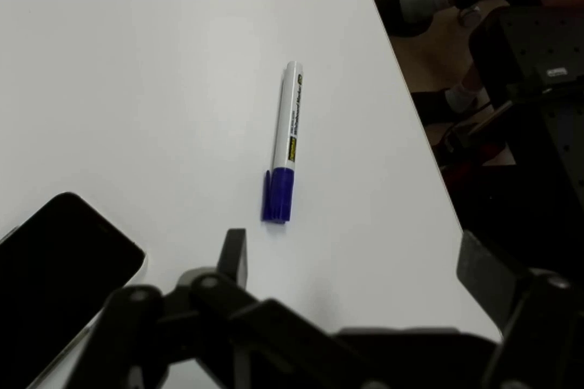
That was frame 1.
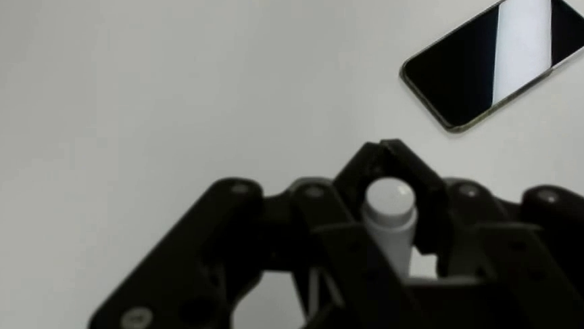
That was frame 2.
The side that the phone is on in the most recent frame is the right.
